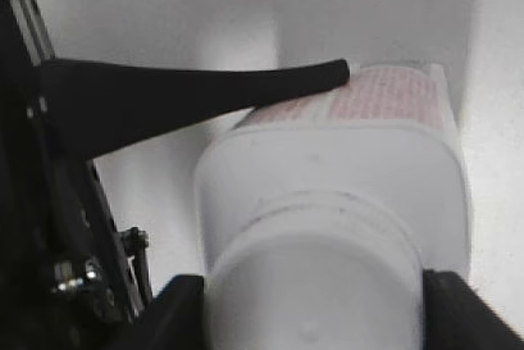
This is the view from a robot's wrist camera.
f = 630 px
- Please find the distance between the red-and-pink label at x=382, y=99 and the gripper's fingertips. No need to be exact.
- 5 centimetres
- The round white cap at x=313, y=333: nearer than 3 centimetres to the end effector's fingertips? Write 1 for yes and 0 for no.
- 1
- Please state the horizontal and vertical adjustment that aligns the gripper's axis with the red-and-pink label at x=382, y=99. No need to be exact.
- right: 2 centimetres and up: 3 centimetres
